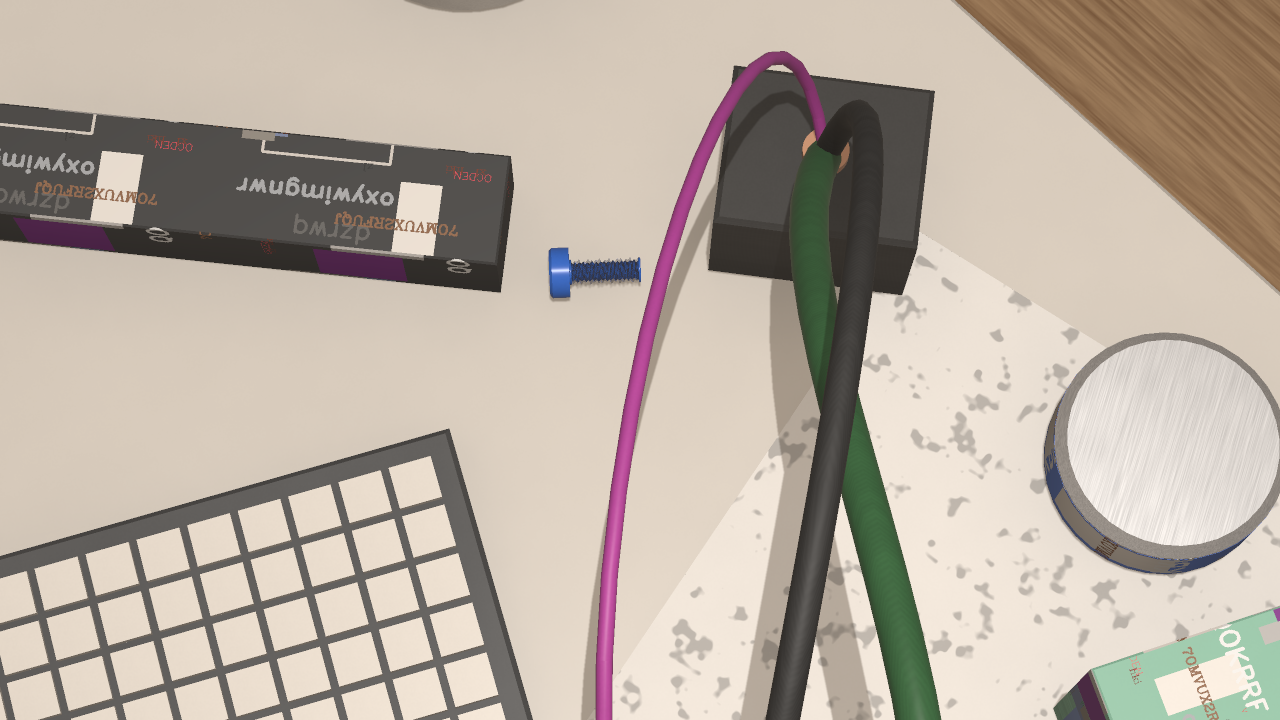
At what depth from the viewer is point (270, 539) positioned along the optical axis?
101.4 centimetres

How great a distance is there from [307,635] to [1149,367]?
321mm

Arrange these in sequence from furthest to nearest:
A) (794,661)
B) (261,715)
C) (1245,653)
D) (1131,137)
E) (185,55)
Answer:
(1131,137) > (185,55) > (261,715) > (1245,653) > (794,661)

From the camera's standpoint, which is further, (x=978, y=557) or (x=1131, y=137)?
(x=1131, y=137)

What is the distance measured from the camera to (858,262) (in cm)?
82.7

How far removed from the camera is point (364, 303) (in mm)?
1057

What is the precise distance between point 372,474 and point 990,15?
0.83 meters

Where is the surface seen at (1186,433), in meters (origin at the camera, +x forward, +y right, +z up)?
(1.008, 0.198, -0.027)

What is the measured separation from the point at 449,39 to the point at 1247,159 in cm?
77.7

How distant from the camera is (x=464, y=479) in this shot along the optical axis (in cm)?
103.8

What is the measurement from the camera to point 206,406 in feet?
3.43

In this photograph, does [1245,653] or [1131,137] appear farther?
[1131,137]

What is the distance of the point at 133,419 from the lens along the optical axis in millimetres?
1044

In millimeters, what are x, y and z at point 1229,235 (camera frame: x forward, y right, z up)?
(1707, 361, 76)

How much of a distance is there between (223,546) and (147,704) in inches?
2.48

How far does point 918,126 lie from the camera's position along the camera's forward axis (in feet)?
3.33

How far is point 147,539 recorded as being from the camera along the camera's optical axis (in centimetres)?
101.4

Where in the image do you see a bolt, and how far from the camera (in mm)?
[586,271], 1047 mm
